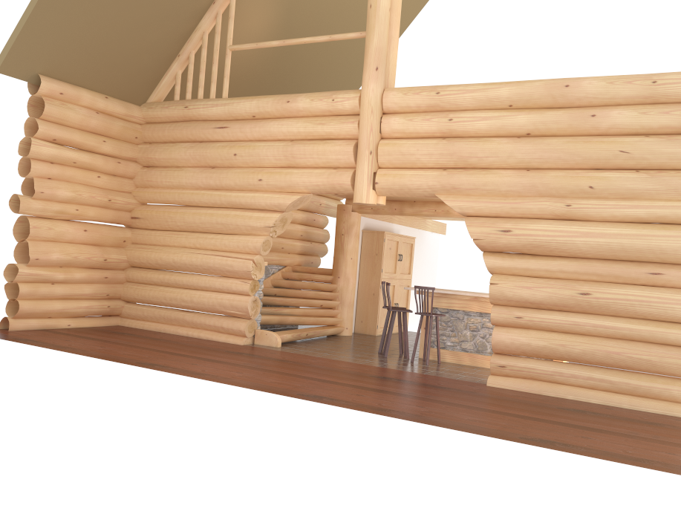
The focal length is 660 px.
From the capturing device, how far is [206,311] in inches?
484

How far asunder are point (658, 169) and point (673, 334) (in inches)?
86.9

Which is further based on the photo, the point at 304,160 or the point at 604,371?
the point at 304,160

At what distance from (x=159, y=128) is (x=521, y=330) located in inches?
316

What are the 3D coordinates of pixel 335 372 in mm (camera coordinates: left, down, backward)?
(76, 1709, -9599)

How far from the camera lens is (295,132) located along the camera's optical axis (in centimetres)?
1153

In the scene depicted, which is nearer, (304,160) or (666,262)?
(666,262)

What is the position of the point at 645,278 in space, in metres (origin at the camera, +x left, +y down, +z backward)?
(-4.07, 0.31, -8.70)

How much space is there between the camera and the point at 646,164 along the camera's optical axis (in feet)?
28.7

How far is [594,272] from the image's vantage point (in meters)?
9.00

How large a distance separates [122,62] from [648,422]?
10.5 meters

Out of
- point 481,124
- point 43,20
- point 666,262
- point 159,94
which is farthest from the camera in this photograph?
point 159,94

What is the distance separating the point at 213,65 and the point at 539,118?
6384 millimetres

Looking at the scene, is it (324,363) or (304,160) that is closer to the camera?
(324,363)

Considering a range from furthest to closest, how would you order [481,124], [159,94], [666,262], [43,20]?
[159,94] > [43,20] > [481,124] > [666,262]

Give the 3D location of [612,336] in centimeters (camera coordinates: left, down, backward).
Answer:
(-368, 109, -882)

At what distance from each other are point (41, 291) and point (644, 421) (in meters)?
9.79

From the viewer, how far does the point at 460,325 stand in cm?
1159

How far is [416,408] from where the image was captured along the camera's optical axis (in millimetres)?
7532

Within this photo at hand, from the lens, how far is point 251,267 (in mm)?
11720

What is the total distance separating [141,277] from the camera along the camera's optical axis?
1304 cm

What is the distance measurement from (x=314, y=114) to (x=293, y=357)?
4.17 meters

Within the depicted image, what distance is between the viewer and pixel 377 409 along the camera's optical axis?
289 inches
